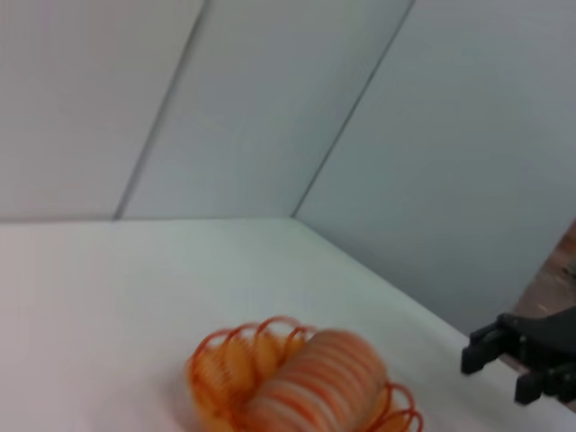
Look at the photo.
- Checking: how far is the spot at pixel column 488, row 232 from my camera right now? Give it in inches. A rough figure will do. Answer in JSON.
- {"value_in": 33}
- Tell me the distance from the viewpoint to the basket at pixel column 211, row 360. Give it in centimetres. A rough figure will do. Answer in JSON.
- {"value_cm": 38}
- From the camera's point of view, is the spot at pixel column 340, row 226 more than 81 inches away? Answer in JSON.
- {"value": false}
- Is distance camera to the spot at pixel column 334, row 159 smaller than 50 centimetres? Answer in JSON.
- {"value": false}
